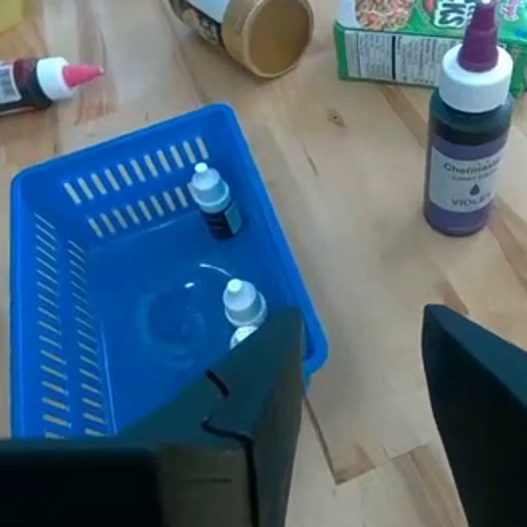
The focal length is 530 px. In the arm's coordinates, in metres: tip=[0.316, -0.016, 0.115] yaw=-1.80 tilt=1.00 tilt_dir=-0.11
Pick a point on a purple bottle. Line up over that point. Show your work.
Purple bottle: at (473, 102)
Spot straight below the gripper: (405, 472)
Offset right in the picture ≈ 0.040 m
Offset up in the picture ≈ 0.115 m
Picture right, in the arm's axes = (cos(yaw), sin(yaw)) = (cos(-1.80), sin(-1.80)) = (-0.227, -0.974)
Picture up, in the arm's axes = (-sin(yaw), cos(yaw)) = (0.974, -0.227)
Move = offset right * picture right + offset up * picture up = 0.040 * (-0.227, -0.974) + 0.115 * (0.974, -0.227) = (0.103, -0.065) m
Goal = tip + move = (0.316, -0.016) + (0.103, -0.065) = (0.419, -0.081) m
Length of the move = sqrt(0.103^2 + (-0.065)^2) = 0.122 m
Lined up before moving (within 0.02 m)? 0.122 >= 0.02, so no
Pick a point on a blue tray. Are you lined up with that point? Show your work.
Blue tray: at (122, 269)
Spot straight below the gripper: (405, 472)
Offset right in the picture ≈ -0.142 m
Offset up in the picture ≈ 0.104 m
Picture right, in the arm's axes = (cos(yaw), sin(yaw)) = (cos(-1.80), sin(-1.80)) = (-0.227, -0.974)
Picture up, in the arm's axes = (-sin(yaw), cos(yaw)) = (0.974, -0.227)
Move = offset right * picture right + offset up * picture up = -0.142 * (-0.227, -0.974) + 0.104 * (0.974, -0.227) = (0.134, 0.115) m
Goal = tip + move = (0.316, -0.016) + (0.134, 0.115) = (0.450, 0.099) m
Length of the move = sqrt(0.134^2 + 0.115^2) = 0.177 m
Lined up (within 0.02 m)? 0.177 >= 0.02, so no
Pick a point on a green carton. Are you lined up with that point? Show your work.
Green carton: at (408, 0)
Spot straight below the gripper: (405, 472)
Offset right in the picture ≈ 0.026 m
Offset up in the picture ≈ 0.264 m
Picture right, in the arm's axes = (cos(yaw), sin(yaw)) = (cos(-1.80), sin(-1.80)) = (-0.227, -0.974)
Picture up, in the arm's axes = (-sin(yaw), cos(yaw)) = (0.974, -0.227)
Move = offset right * picture right + offset up * picture up = 0.026 * (-0.227, -0.974) + 0.264 * (0.974, -0.227) = (0.251, -0.085) m
Goal = tip + move = (0.316, -0.016) + (0.251, -0.085) = (0.567, -0.101) m
Length of the move = sqrt(0.251^2 + (-0.085)^2) = 0.265 m
Lined up (within 0.02 m)? 0.265 >= 0.02, so no
